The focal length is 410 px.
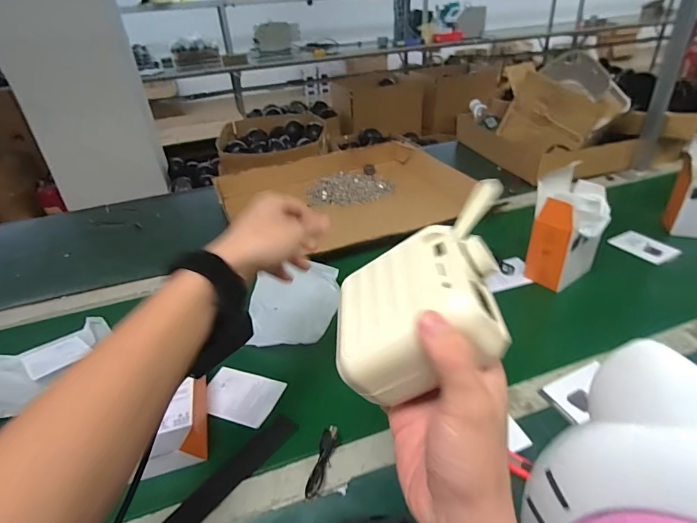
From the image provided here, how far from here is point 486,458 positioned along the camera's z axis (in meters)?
0.194

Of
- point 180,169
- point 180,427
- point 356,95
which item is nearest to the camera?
point 180,427

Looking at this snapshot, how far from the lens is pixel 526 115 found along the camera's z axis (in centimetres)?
100.4

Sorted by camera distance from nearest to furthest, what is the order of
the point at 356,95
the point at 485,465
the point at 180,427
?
the point at 485,465 → the point at 180,427 → the point at 356,95

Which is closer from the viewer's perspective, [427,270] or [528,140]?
[427,270]

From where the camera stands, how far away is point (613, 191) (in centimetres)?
100.4

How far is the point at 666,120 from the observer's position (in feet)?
3.211

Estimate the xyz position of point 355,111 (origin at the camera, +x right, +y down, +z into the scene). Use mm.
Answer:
(45, -994, 2719)

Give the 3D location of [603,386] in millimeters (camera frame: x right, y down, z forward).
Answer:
(141, 69, 227)

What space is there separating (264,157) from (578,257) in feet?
5.033

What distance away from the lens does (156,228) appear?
950mm

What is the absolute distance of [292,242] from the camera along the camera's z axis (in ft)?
1.202

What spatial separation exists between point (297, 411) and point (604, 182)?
3.075ft

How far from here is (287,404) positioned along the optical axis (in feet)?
1.670

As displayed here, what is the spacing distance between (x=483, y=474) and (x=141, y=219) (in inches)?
37.71

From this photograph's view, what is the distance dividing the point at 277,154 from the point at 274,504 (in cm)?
171.0

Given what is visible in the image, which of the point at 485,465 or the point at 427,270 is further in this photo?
the point at 427,270

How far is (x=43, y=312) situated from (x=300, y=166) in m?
0.645

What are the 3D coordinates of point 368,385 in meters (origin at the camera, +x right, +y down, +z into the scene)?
(0.011, 0.071, 0.234)

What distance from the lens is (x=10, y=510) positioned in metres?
0.191

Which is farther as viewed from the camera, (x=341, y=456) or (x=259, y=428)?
(x=259, y=428)

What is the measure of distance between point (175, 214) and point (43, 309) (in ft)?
1.186

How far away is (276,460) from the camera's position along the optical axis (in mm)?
438
